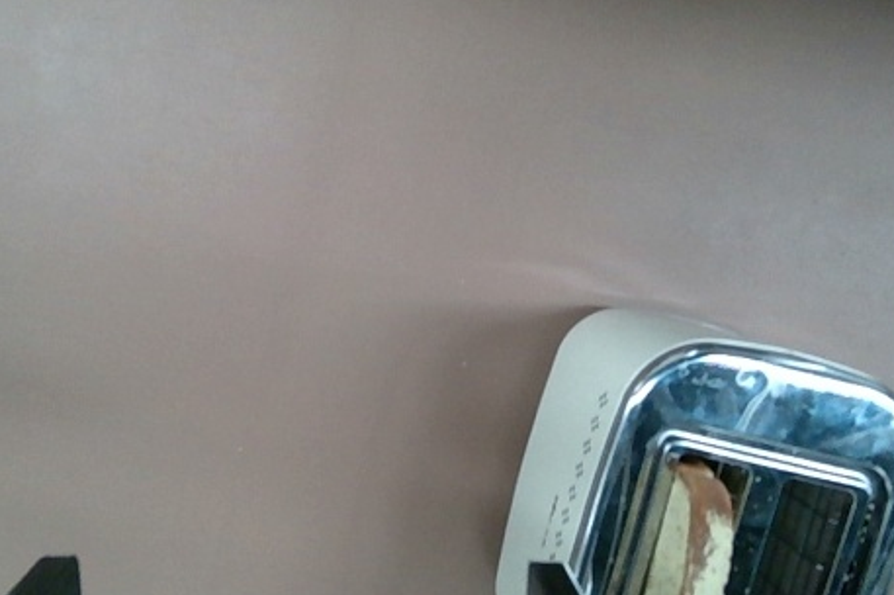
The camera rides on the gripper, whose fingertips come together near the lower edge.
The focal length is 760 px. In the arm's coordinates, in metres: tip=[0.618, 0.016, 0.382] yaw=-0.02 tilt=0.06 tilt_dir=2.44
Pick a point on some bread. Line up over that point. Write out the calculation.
Bread: at (683, 592)
Spot straight below the gripper: (367, 344)
Error right in the image ≈ 0.152 m
Error up in the image ≈ -0.090 m
Image right, in the arm's axes = (cos(yaw), sin(yaw)) = (cos(-0.02), sin(-0.02)) = (1.000, -0.020)
Image up, in the arm's axes = (-sin(yaw), cos(yaw)) = (0.020, 1.000)
Move = error right · image right + error up · image up = 0.152 · (1.000, -0.020) + (-0.090) · (0.020, 1.000) = (0.150, -0.093) m
Goal = tip + move = (0.618, 0.016) + (0.150, -0.093) = (0.768, -0.077) m
Distance to move = √(0.150² + (-0.093)²) = 0.176 m
Lined up before moving (within 0.02 m)? 0.176 ≥ 0.02, so no
